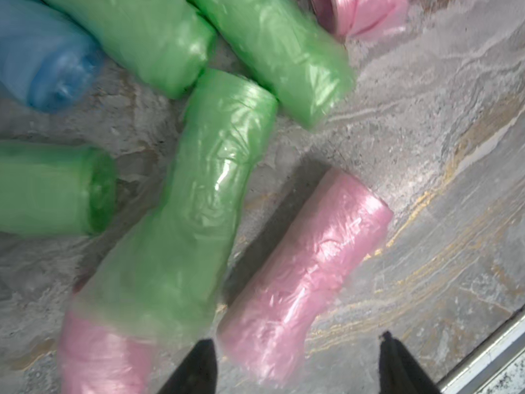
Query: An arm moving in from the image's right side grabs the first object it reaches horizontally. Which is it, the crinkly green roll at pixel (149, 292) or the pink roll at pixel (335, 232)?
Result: the pink roll
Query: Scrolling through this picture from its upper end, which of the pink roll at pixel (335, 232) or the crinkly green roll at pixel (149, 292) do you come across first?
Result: the pink roll
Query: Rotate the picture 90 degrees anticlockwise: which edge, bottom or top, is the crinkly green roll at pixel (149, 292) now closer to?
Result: bottom
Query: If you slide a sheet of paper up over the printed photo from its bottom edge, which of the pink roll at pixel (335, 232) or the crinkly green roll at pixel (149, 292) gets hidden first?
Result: the crinkly green roll
